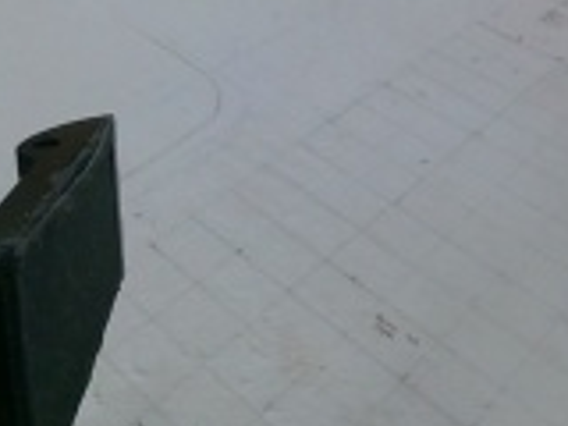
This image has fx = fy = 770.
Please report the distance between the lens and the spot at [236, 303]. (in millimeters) approximately 256 mm
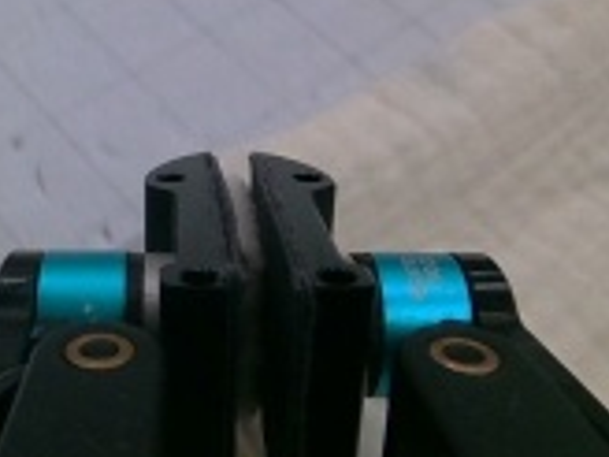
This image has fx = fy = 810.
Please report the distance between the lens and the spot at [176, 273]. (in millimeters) approximately 80 mm
